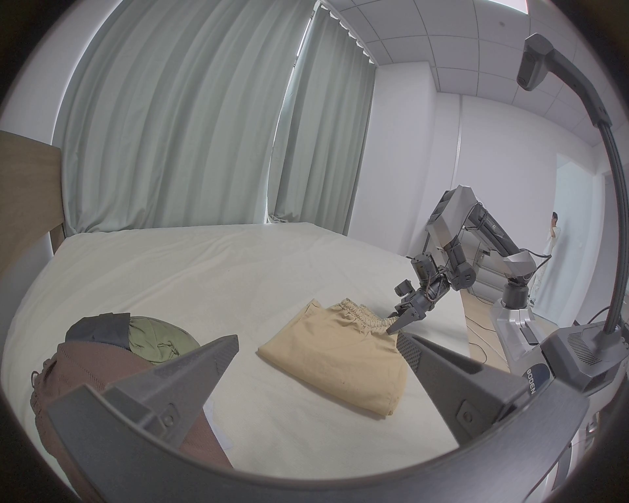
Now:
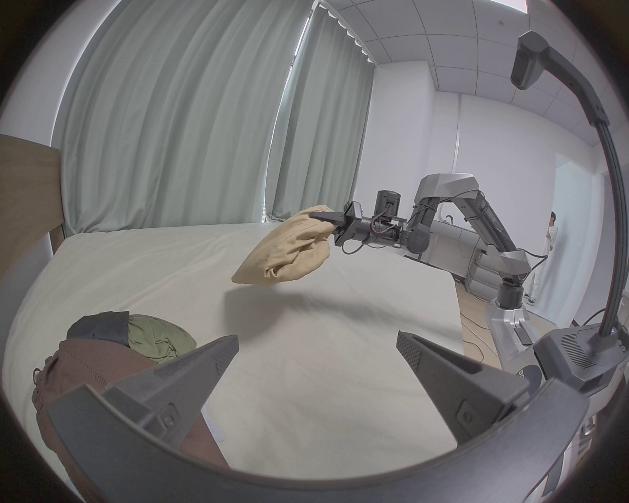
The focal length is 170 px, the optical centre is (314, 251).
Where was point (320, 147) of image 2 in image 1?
[322, 148]
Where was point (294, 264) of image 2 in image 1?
moved
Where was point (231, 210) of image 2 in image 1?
[233, 211]
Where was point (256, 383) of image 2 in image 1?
[262, 387]
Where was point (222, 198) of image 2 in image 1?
[224, 199]
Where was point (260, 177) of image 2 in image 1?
[263, 178]
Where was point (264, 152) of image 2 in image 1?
[266, 153]
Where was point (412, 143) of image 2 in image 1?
[414, 144]
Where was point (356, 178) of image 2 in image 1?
[358, 179]
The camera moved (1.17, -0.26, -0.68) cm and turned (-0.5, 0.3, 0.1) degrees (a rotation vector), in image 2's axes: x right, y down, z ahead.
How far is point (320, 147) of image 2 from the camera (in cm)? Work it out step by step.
Same point in image 1: (322, 148)
Lens distortion: too large to triangulate
Depth ≈ 158.4 cm
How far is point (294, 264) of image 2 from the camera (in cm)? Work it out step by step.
Same point in image 1: it moved, so can't triangulate
Depth ≈ 26.6 cm
